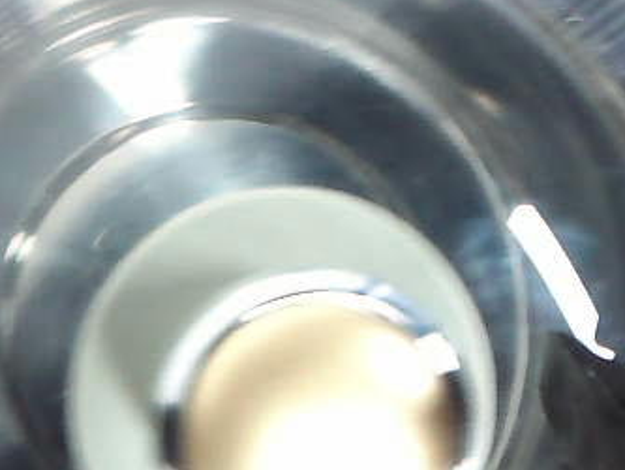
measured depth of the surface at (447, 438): 0.125 m.
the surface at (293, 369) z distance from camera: 0.121 m.
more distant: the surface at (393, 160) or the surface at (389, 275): The surface at (393, 160).
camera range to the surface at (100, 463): 0.130 m.
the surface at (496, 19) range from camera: 0.206 m.
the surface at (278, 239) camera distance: 0.135 m.
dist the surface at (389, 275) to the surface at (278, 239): 0.022 m.
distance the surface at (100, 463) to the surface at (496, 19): 0.138 m.
